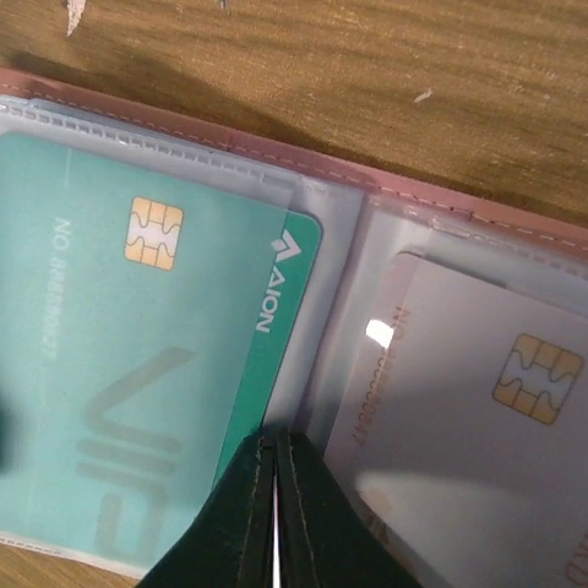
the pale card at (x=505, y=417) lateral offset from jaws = 3.4 cm to the right
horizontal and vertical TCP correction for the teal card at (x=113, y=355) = 3.0 cm to the left, 2.3 cm up
